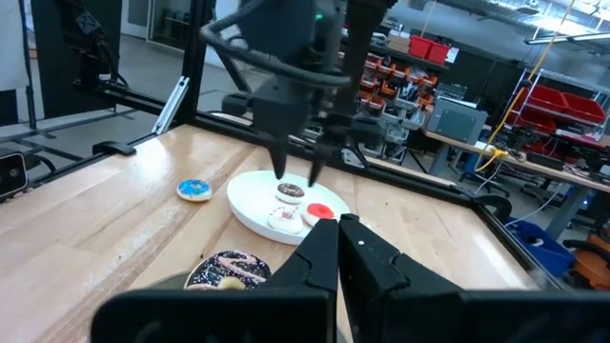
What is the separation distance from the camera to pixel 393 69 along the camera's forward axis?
2.071m

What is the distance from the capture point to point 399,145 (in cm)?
220.8

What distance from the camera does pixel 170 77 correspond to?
346.6cm

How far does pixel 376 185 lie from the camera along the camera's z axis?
2.261ft

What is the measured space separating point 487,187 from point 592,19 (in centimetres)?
258.5

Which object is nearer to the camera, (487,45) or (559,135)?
(559,135)

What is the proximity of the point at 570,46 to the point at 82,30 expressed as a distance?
500.7 cm

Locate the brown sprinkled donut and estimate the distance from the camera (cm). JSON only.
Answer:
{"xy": [230, 270], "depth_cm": 26.9}

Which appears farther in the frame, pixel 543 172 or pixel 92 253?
pixel 543 172

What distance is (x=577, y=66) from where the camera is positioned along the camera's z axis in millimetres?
3780

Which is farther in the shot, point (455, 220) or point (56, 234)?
point (455, 220)

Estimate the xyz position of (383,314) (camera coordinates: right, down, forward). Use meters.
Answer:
(0.015, 0.028, 0.061)

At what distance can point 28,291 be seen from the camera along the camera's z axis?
250 mm

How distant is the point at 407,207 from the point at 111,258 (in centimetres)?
51.2

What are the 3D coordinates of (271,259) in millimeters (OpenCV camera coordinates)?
(-42, 102, 367)

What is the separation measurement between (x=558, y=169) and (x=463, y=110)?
1.021 metres

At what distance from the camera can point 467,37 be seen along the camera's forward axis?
3913 millimetres

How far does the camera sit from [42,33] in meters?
2.000
